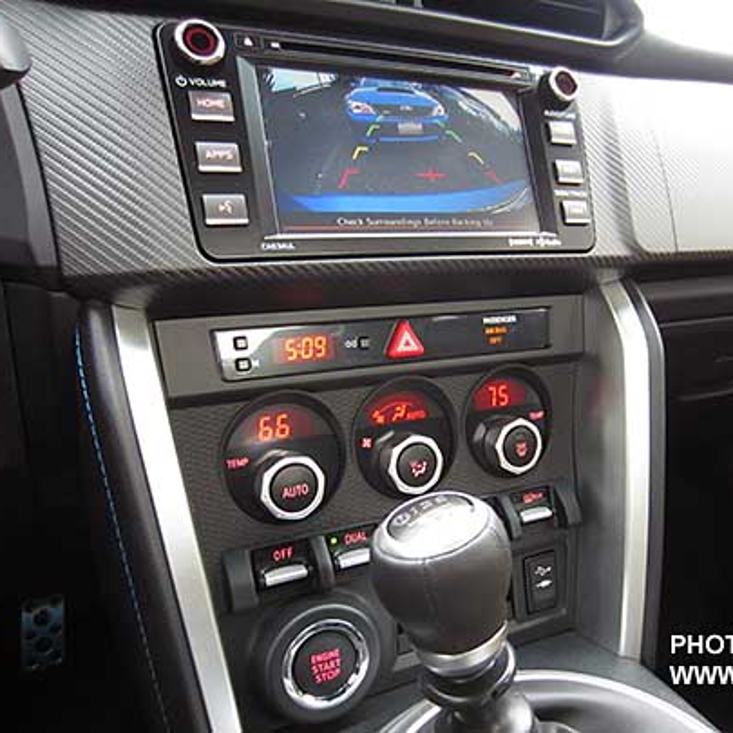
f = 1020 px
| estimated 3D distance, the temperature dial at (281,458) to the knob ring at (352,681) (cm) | 11.4 |
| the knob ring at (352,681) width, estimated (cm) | 4.8 |
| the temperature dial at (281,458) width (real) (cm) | 6.1 |
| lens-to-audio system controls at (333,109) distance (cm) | 49.6 |
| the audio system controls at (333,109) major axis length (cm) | 20.3 |
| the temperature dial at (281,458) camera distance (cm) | 48.7 |
